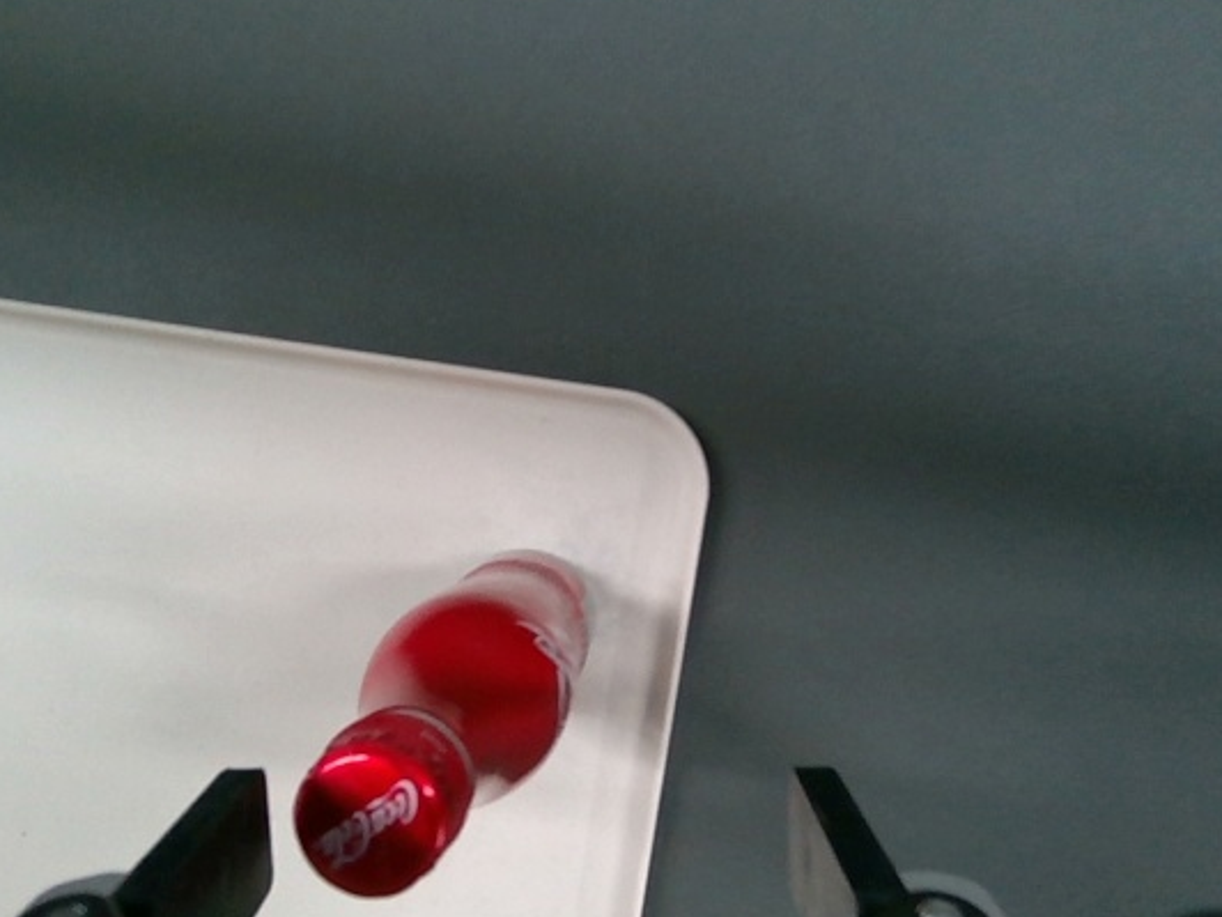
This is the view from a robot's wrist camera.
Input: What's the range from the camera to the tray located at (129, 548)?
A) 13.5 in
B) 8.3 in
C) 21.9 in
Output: A) 13.5 in
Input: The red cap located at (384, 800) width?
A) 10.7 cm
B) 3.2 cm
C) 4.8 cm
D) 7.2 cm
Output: B) 3.2 cm
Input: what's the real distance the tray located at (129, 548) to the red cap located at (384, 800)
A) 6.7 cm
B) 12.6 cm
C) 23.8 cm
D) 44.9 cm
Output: C) 23.8 cm
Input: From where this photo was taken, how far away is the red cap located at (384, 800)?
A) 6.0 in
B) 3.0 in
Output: A) 6.0 in
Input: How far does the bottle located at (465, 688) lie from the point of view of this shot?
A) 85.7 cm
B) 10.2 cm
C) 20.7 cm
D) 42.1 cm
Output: C) 20.7 cm
